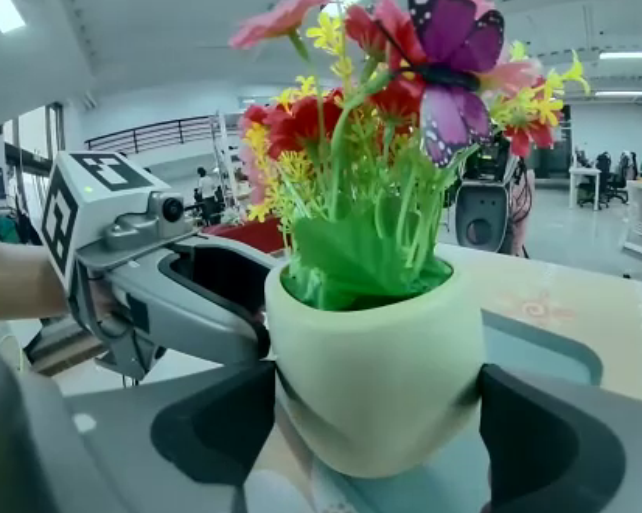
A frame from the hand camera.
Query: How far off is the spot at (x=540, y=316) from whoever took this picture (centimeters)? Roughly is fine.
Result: 21 cm, roughly.
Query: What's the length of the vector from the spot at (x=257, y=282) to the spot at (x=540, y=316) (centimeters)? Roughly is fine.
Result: approx 33 cm
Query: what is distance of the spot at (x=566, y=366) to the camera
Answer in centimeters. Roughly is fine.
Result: It's roughly 14 cm from the lens.
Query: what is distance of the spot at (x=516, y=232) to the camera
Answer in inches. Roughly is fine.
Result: Somewhere near 54 in.
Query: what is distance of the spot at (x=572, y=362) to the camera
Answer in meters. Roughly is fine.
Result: Roughly 0.14 m from the viewpoint.
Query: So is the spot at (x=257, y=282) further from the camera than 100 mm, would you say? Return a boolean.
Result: true
